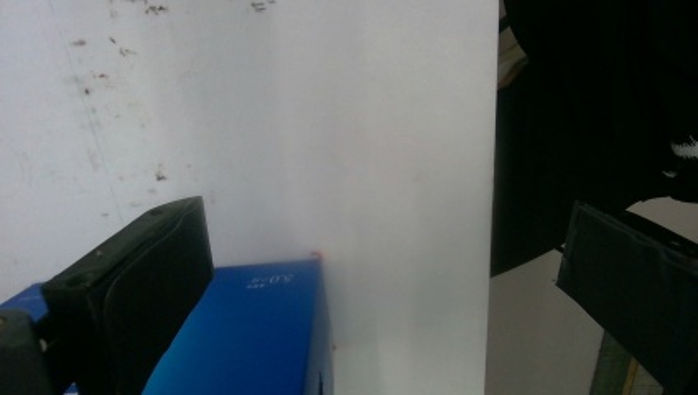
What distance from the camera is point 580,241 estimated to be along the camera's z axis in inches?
3.36

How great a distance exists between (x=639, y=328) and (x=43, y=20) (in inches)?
13.48

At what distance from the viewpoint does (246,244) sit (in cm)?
29.2

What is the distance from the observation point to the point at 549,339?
117.0cm

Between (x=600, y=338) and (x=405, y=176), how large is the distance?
4.211ft

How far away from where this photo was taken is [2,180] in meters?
0.271

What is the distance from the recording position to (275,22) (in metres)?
0.241

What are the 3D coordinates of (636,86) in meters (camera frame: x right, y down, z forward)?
(0.283, -0.110, 0.350)

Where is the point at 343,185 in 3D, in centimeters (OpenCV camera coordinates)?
(-0.5, -1.0, 27.8)

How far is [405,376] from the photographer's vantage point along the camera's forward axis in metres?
0.339

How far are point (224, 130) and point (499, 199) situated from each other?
327 mm

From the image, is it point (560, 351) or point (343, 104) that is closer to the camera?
point (343, 104)

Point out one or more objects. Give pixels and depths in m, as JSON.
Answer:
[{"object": "blue box", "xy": [247, 338], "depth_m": 0.210}]

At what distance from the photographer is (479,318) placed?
1.048 ft

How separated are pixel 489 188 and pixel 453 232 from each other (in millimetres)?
46

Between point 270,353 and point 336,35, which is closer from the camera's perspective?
point 270,353

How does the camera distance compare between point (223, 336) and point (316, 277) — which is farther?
point (316, 277)

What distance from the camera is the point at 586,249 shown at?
3.29 inches
